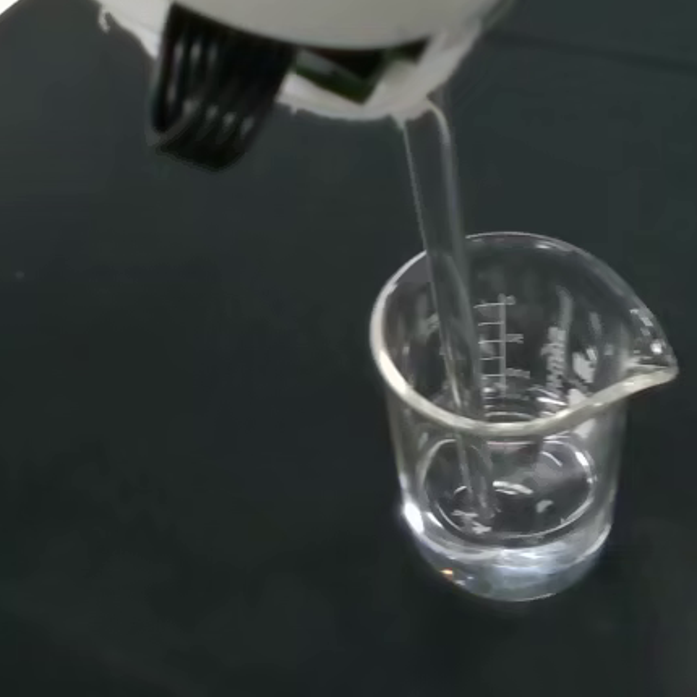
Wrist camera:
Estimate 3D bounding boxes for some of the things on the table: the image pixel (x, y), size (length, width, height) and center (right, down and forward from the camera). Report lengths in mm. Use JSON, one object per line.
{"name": "clear glass beaker", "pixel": [514, 503], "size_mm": [68, 64, 96], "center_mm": [45, 24, 287]}

